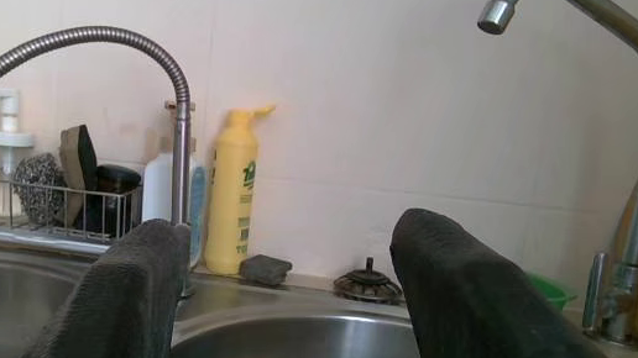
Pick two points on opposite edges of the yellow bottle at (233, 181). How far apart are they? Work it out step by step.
Physical span ≈ 18.5 cm
Opposite edges: (216, 271), (247, 111)
Span in pixels = sqrt((247 - 216)^2 + (271 - 111)^2) = 163 px
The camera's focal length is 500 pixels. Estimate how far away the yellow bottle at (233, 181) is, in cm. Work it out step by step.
Depth = focal length * physical span / span in pixels = 500 * 18.5 / 163 = 56.7 cm
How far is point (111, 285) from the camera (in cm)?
6.9
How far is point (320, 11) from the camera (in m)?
0.57
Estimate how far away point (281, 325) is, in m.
0.49
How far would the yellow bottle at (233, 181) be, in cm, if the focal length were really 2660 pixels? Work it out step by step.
Depth = focal length * physical span / span in pixels = 2660 * 18.5 / 163 = 301.9 cm
